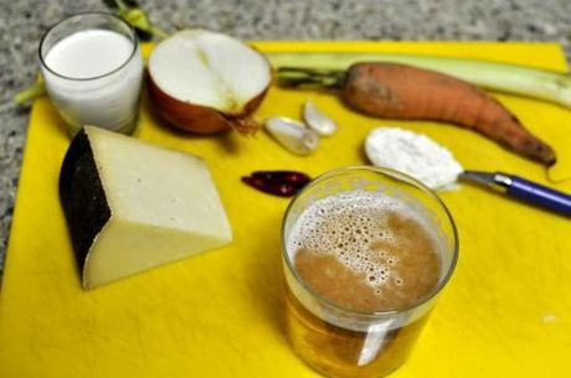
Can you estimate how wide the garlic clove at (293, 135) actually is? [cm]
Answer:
Edge to edge, the garlic clove at (293, 135) spans 1.8 cm.
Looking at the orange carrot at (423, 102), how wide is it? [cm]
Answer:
In reality, the orange carrot at (423, 102) is 3.1 cm wide.
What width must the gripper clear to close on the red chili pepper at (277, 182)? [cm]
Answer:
The estimated width of the red chili pepper at (277, 182) is 1.5 cm.
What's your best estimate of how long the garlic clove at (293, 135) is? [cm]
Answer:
Measured end to end, the garlic clove at (293, 135) is approximately 3.7 cm.
